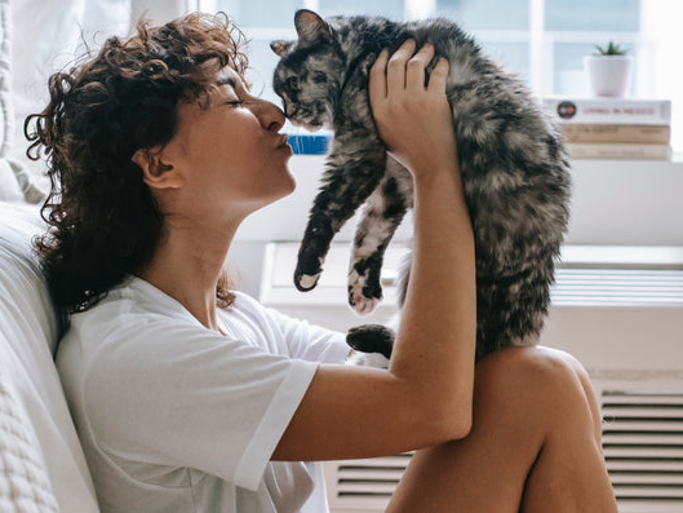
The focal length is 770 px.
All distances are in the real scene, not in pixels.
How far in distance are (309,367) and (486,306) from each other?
333 millimetres

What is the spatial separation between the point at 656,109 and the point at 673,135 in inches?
14.7

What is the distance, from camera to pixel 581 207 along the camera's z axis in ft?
6.93

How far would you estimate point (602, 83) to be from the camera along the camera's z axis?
215 centimetres

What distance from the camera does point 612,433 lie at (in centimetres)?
174

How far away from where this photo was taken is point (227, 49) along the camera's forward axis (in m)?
1.24

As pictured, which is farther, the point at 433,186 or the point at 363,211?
the point at 363,211

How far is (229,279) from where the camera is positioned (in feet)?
4.65

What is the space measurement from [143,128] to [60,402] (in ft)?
1.27

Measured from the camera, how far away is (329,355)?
1314 mm

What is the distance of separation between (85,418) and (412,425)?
1.28ft

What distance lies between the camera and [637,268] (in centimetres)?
190

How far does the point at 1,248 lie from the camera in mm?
993

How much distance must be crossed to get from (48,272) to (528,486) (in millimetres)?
723

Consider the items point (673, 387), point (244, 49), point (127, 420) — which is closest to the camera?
point (127, 420)

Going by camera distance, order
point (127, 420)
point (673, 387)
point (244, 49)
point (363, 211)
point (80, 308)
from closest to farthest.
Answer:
point (127, 420) < point (80, 308) < point (363, 211) < point (673, 387) < point (244, 49)

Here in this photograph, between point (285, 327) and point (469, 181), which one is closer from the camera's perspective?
point (469, 181)

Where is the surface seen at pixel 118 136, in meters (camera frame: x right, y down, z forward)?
(-0.31, -0.17, 1.06)

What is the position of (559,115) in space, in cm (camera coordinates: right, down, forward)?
(59, -38, 207)

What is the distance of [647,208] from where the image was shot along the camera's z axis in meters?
2.11

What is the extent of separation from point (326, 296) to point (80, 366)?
92 cm

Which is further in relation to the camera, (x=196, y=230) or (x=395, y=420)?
(x=196, y=230)

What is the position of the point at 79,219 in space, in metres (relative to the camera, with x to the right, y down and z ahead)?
(-0.38, -0.05, 1.11)
